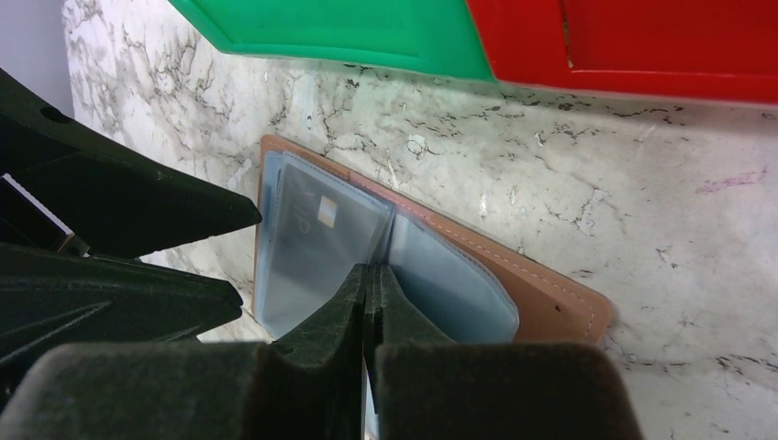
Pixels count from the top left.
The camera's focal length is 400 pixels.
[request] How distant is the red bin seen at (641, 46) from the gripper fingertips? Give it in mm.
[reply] about 111 mm
